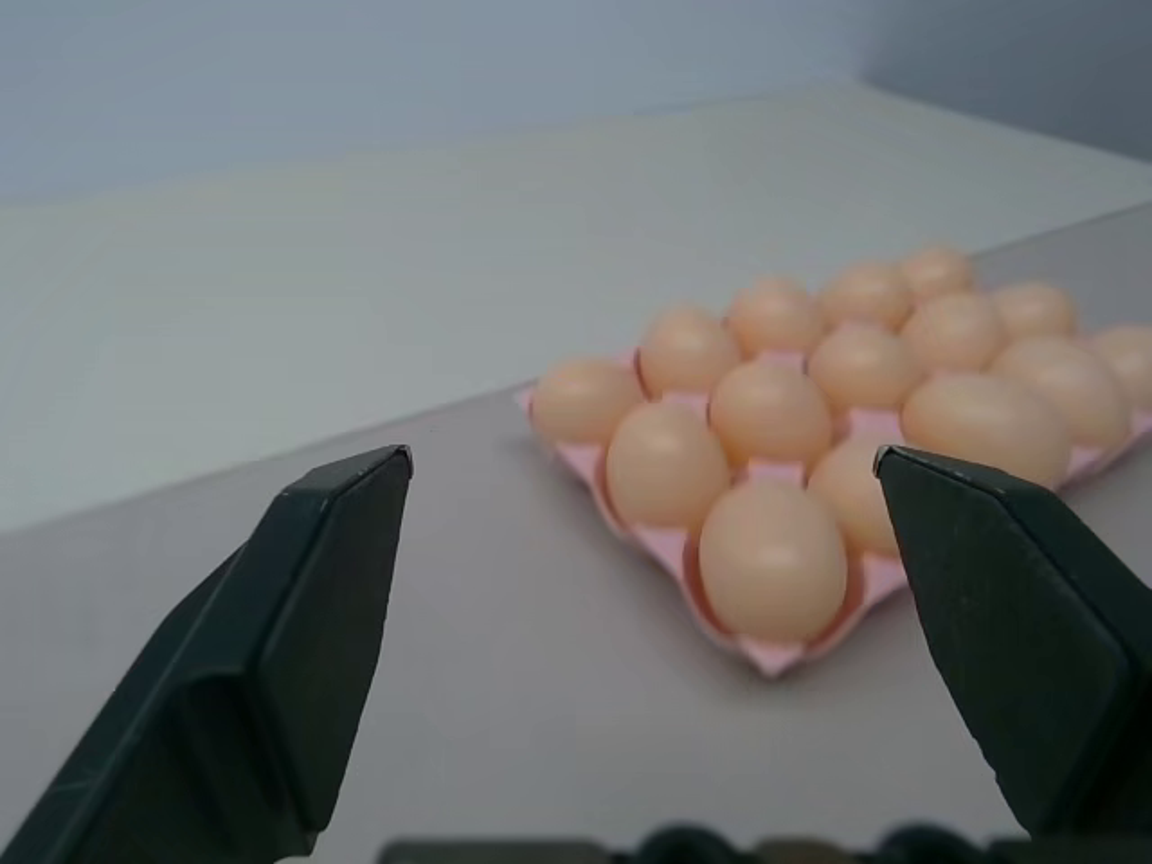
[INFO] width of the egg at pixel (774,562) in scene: 4.0 cm
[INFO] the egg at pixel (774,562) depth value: 19.1 cm
